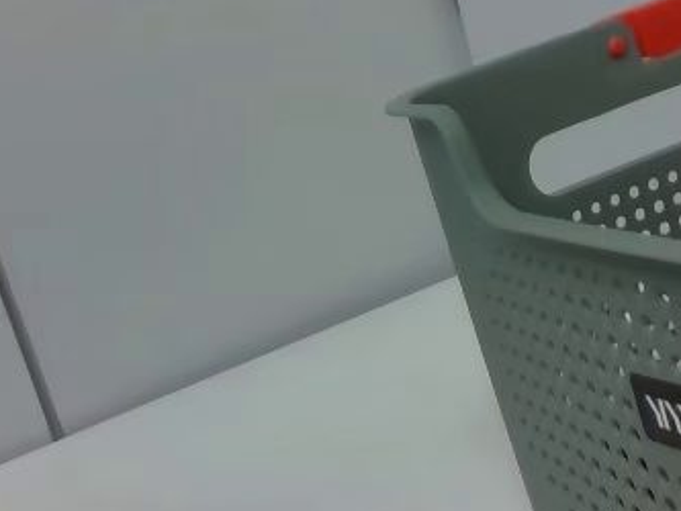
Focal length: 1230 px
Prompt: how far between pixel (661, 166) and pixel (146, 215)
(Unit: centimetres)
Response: They're about 40.5 cm apart.

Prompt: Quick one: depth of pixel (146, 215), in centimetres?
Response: Close to 84.8 cm.

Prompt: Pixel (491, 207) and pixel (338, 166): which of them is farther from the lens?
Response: Pixel (338, 166) is the farther one.

